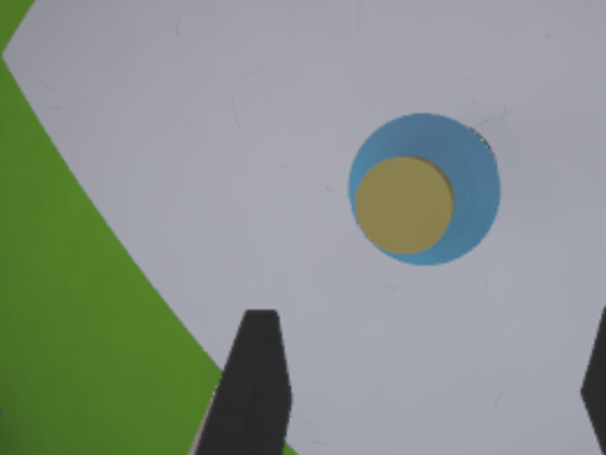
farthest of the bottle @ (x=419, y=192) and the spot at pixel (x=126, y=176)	the spot at pixel (x=126, y=176)
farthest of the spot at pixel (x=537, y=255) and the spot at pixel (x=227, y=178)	the spot at pixel (x=227, y=178)
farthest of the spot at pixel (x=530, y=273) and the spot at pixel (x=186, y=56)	the spot at pixel (x=186, y=56)
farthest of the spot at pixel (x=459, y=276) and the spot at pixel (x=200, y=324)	the spot at pixel (x=200, y=324)
